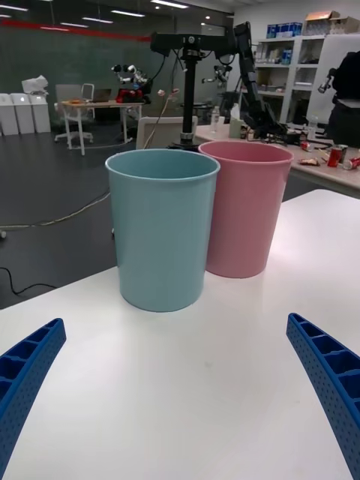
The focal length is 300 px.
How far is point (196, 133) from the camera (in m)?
2.423
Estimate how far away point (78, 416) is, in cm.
31.9
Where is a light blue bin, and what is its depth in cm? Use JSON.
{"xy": [160, 225], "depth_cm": 38.8}
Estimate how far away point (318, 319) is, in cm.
46.1
